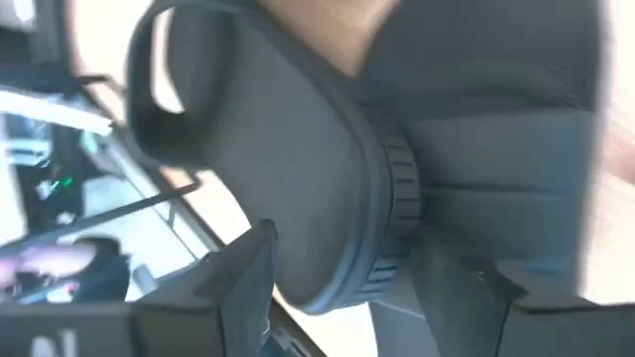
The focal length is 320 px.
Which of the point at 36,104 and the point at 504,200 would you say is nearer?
the point at 504,200

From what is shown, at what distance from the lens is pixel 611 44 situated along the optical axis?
0.12m

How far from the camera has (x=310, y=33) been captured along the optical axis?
7.55 inches

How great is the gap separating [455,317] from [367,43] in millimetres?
141

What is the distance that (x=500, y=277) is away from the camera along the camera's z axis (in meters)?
0.06

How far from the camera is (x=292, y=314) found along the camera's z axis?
297 mm

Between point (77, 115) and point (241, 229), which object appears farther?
point (77, 115)

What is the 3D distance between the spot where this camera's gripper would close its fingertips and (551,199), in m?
0.07

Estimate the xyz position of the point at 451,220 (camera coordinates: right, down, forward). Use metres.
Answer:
(0.053, 0.016, 0.128)

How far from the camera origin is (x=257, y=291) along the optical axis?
6.9cm

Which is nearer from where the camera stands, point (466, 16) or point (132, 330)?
point (132, 330)

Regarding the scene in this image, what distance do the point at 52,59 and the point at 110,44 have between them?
0.14 m

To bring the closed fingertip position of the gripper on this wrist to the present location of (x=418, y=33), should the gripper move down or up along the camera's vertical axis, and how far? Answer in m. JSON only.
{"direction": "up", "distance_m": 0.085}

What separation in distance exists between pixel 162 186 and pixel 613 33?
15.32 inches

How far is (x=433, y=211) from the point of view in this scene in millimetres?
131

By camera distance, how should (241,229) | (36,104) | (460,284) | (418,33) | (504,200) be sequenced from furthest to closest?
(36,104), (241,229), (418,33), (504,200), (460,284)

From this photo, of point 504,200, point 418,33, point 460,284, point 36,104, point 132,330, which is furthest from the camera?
point 36,104

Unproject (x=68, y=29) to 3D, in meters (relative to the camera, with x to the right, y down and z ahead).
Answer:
(-0.326, -0.197, 0.420)

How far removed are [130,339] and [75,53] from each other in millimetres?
529

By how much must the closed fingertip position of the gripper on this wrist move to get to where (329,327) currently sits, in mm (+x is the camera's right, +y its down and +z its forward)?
(0, 105, 160)

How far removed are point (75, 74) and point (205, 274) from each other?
517 mm

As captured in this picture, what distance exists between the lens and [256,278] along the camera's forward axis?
2.69 inches

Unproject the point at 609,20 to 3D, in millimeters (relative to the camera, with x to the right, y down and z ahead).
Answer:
(103, -56, 113)

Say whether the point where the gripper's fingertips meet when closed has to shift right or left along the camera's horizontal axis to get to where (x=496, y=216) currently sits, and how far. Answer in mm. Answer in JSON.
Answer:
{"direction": "right", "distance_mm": 57}

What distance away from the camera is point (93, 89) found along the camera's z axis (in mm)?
417

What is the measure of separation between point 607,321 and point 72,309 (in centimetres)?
6.1

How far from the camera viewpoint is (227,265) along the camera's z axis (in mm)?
68
